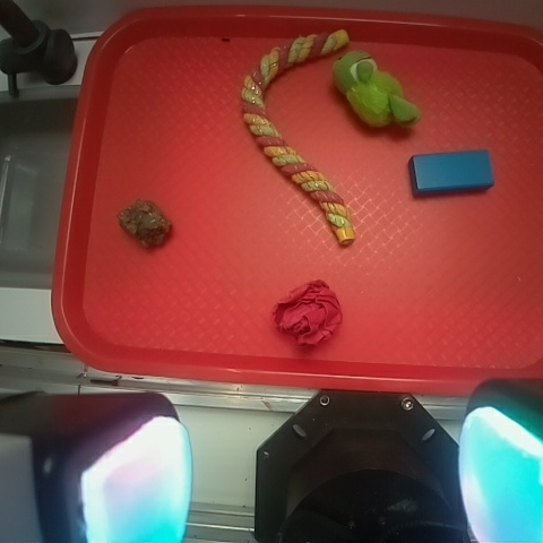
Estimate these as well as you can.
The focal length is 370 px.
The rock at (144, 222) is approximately 3.8 centimeters in width.
